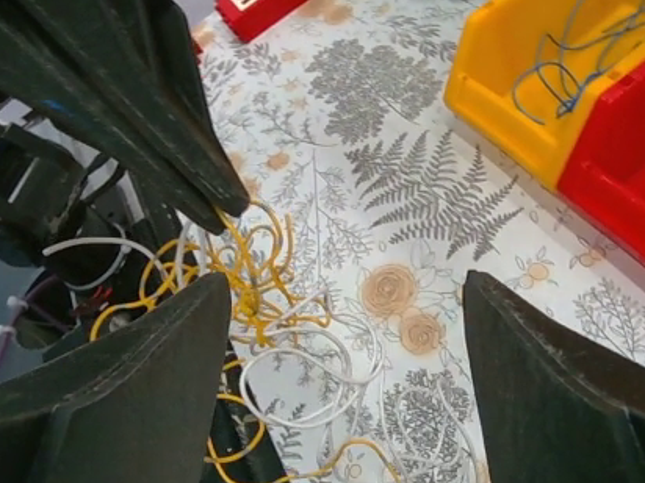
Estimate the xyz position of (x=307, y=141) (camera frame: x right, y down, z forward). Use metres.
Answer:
(-0.012, -0.087, 0.530)

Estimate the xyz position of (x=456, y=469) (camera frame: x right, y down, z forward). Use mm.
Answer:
(73, 124, 338)

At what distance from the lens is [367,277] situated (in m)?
0.429

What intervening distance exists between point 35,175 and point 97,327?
5.38 inches

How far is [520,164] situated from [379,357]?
0.154 meters

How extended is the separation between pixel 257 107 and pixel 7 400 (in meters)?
0.533

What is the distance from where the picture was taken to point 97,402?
76mm

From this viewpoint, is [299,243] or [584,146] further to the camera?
[299,243]

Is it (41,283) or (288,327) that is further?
(41,283)

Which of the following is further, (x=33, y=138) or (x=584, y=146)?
(x=33, y=138)

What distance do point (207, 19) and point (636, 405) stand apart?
72.6 cm

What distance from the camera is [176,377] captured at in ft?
0.346

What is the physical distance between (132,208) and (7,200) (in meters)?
0.159

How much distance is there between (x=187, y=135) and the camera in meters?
0.154

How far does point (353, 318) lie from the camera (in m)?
0.417

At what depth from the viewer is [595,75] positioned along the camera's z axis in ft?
1.398

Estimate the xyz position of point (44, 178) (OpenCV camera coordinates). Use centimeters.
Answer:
(-19.8, -4.5, 44.6)

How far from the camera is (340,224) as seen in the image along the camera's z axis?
464 millimetres

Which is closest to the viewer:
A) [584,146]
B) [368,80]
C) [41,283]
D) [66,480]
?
[66,480]

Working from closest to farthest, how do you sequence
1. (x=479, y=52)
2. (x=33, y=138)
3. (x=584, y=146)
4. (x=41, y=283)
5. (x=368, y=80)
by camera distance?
(x=584, y=146)
(x=479, y=52)
(x=33, y=138)
(x=368, y=80)
(x=41, y=283)

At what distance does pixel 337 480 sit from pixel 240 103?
372 millimetres

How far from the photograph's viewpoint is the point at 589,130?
0.339 m

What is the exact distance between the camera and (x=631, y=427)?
0.060 m
